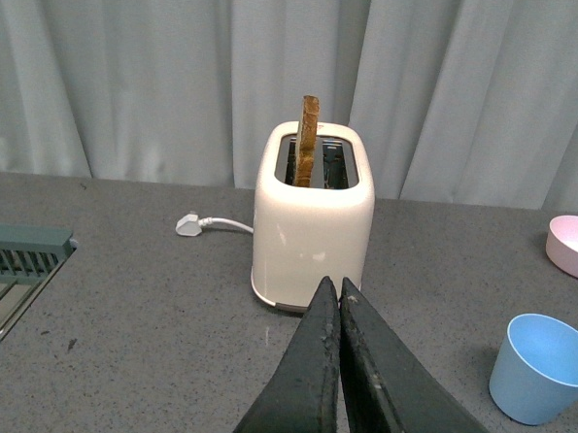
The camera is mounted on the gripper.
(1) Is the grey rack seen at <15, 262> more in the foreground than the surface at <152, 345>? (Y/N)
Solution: N
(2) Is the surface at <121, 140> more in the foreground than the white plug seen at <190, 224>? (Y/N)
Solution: N
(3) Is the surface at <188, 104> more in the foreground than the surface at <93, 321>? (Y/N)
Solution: N
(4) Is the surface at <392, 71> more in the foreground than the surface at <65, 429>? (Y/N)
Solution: N
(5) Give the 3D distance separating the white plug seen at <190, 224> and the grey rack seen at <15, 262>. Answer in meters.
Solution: about 0.272 m
